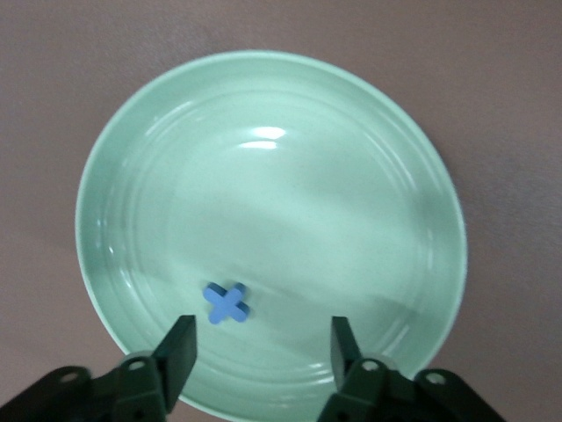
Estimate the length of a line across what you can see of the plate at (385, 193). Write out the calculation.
Physical size: about 17.9 cm
Edge pixels: (190, 62), (330, 371)
Apparent size = sqrt((330 - 190)^2 + (371 - 62)^2) = 339 px
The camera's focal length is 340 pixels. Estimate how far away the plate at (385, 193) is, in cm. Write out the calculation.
Distance from the camera = focal length * physical size / apparent size = 340 * 17.9 / 339 = 18.0 cm
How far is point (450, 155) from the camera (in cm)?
17.0
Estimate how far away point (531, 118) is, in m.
0.160
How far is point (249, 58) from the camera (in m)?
0.148
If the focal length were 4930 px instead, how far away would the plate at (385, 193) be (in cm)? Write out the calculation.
Distance from the camera = focal length * physical size / apparent size = 4930 * 17.9 / 339 = 260.3 cm
